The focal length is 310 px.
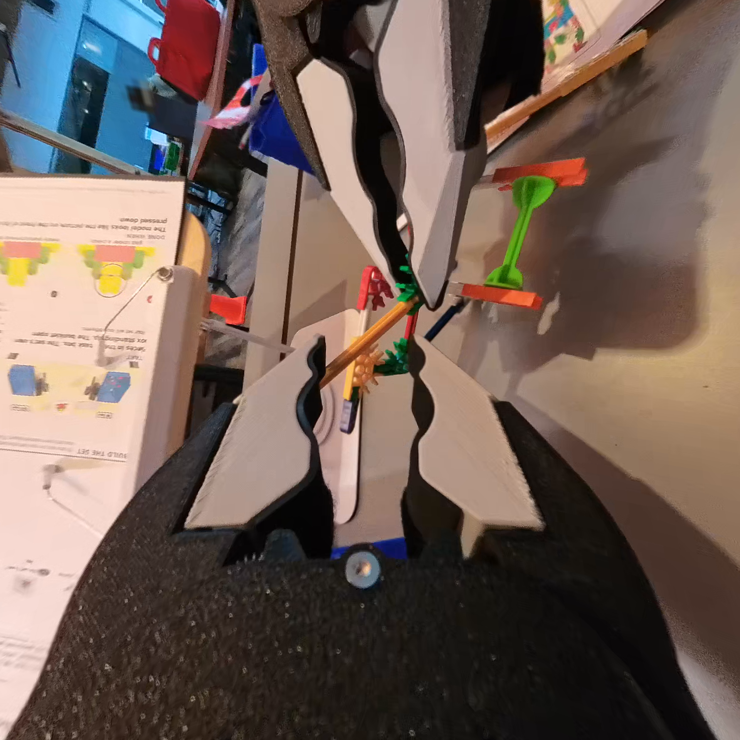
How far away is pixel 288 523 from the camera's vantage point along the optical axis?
68 mm

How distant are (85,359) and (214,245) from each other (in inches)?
213.52

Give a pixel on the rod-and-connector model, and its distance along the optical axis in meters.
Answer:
(376,352), 0.152 meters

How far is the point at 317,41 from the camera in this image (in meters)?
0.109

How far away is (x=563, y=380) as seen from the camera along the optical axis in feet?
0.585

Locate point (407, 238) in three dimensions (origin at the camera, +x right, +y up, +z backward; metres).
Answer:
(0.035, 0.124, -0.292)

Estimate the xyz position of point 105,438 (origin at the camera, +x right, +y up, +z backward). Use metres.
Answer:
(-0.206, -0.053, -0.242)

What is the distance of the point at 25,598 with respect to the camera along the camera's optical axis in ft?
0.755

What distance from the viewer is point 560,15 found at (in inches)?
7.93

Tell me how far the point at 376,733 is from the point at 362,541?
0.902 ft

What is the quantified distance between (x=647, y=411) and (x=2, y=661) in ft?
1.480

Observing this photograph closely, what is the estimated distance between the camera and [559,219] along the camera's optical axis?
0.192m

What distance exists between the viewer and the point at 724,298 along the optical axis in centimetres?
13.5

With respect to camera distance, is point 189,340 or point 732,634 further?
point 189,340

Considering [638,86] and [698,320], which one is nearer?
[698,320]

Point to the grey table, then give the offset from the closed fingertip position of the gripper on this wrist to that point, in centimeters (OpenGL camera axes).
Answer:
(600,400), offset (12.1, -3.2, -1.2)

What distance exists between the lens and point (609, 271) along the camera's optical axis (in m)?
0.168

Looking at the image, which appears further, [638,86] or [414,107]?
[638,86]

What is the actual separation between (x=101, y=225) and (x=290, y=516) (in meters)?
0.328
